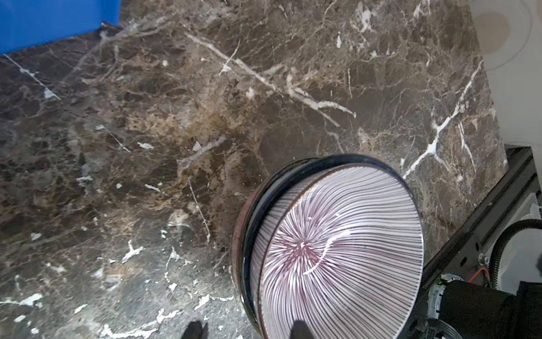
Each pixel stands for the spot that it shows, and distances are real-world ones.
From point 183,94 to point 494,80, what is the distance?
51.4 centimetres

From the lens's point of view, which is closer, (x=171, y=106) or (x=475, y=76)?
(x=171, y=106)

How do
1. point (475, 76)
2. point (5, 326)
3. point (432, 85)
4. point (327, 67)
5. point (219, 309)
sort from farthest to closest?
point (475, 76) > point (432, 85) > point (327, 67) > point (219, 309) > point (5, 326)

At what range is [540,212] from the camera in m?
0.49

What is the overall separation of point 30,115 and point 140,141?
0.06 meters

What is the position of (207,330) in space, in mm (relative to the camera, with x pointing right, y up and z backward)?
(-48, -112, -197)

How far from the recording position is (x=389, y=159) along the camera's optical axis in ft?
1.02

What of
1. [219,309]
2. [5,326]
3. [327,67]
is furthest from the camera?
[327,67]

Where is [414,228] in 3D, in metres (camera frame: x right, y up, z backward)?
(0.088, -0.035, -0.177)

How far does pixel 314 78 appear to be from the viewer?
26.1 cm

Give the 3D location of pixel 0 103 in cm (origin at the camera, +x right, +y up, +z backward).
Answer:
(-15.2, 3.5, -14.3)

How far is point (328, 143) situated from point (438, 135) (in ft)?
0.57

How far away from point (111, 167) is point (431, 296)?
34.0cm

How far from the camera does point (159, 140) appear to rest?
18.7cm

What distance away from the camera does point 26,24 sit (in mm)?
129

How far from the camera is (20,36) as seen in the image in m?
0.14

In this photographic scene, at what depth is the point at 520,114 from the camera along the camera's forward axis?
0.48 metres

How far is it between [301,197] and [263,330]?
62mm

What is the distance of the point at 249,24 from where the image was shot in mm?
229

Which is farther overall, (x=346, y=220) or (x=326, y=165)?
(x=346, y=220)

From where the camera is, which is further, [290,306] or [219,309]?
[219,309]

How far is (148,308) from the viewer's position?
17.7 centimetres

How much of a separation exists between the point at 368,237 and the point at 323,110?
119mm
